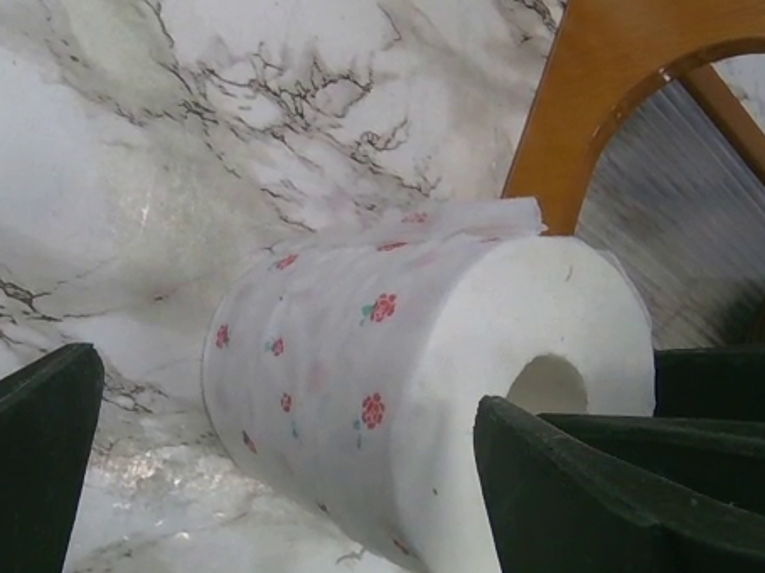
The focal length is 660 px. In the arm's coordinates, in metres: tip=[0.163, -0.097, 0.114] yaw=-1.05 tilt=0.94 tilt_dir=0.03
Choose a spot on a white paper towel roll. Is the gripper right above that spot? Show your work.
White paper towel roll: pixel (358, 348)
Where the gripper would land: (129, 361)
Error right in the picture: about 0.033 m
Error up in the picture: about 0.011 m
Picture right, in the arm's axes = (cos(yaw), sin(yaw)) = (cos(-1.05), sin(-1.05)) = (0.498, -0.867)
Picture up, in the arm's axes = (-sin(yaw), cos(yaw)) = (0.867, 0.498)
Move = error right * picture right + error up * picture up = 0.033 * (0.498, -0.867) + 0.011 * (0.867, 0.498) = (0.026, -0.023) m
Goal = tip + move = (0.163, -0.097) + (0.026, -0.023) = (0.189, -0.120) m
Distance to move = sqrt(0.026^2 + (-0.023)^2) = 0.035 m
Lined up (within 0.02 m)? 0.035 >= 0.02, so no
